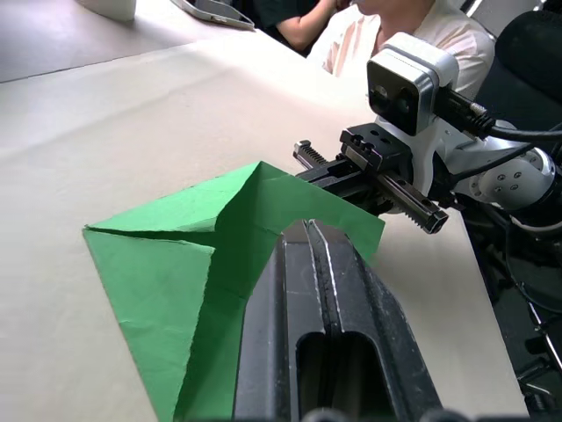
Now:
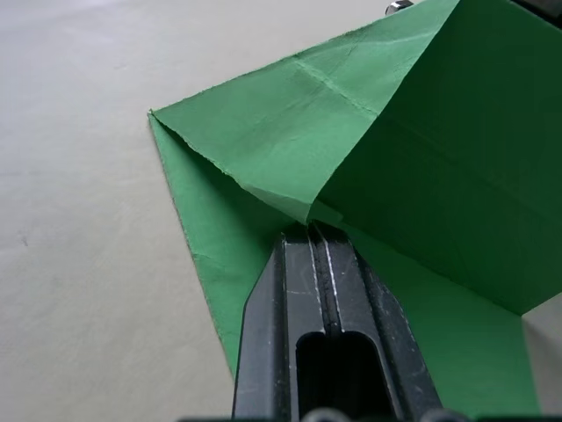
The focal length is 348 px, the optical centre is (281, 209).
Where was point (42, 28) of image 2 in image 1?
[5, 172]
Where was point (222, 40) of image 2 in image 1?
[145, 167]
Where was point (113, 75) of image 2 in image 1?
[64, 206]
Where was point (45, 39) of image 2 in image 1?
[8, 181]
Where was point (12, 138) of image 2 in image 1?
out of view
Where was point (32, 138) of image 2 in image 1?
[10, 263]
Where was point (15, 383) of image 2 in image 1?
out of view
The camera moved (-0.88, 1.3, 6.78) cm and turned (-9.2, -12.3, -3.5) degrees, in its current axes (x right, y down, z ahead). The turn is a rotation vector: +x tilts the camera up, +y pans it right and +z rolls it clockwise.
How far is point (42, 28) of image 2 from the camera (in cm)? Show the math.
Match in image 1: (5, 172)
Lens distortion: small
With the camera's turn undone = (5, 172) rotated by (9.2, 12.3, 3.5) degrees = (108, 109)
Parallax in y = 109 - 28 = 81 px
Pixels from centre = 109 - 209 = -100 px
Depth = (focal length * move down - pixels from centre * move ahead) / parallax = (348 * 1.3 - (-100) * 6.78) / 81 = (452.4 - (-678)) / 81 = 1130.4 / 81 = 14.0 cm
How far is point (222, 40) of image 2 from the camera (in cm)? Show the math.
Match in image 1: (145, 167)
Lens distortion: small
With the camera's turn undone = (145, 167) rotated by (9.2, 12.3, 3.5) degrees = (227, 107)
Parallax in y = 107 - 40 = 67 px
Pixels from centre = 107 - 209 = -102 px
Depth = (focal length * move down - pixels from centre * move ahead) / parallax = (348 * 1.3 - (-102) * 6.78) / 67 = (452.4 - (-691.56)) / 67 = 1143.96 / 67 = 17.1 cm
